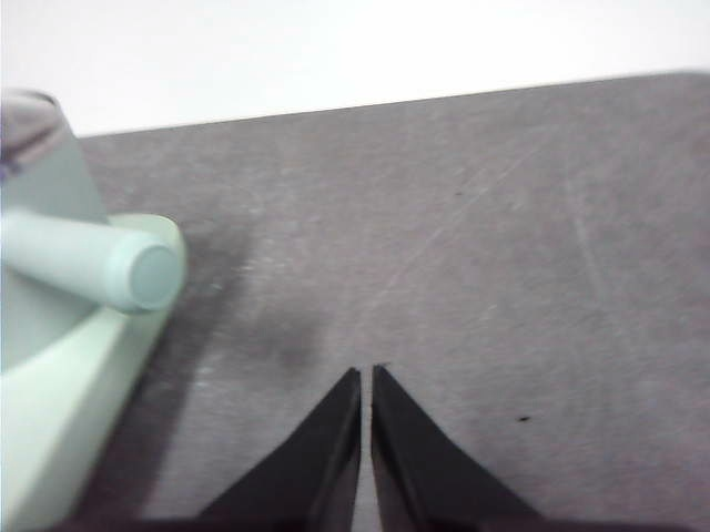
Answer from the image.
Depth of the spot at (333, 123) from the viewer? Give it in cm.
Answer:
approx. 64.1 cm
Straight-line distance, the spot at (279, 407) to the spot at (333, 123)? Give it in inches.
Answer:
approx. 17.8 in
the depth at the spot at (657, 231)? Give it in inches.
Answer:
approx. 14.1 in
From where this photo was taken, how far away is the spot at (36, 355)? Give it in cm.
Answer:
approx. 23.8 cm
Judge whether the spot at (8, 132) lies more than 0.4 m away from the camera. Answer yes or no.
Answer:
no
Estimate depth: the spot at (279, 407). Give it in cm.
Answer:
approx. 26.7 cm
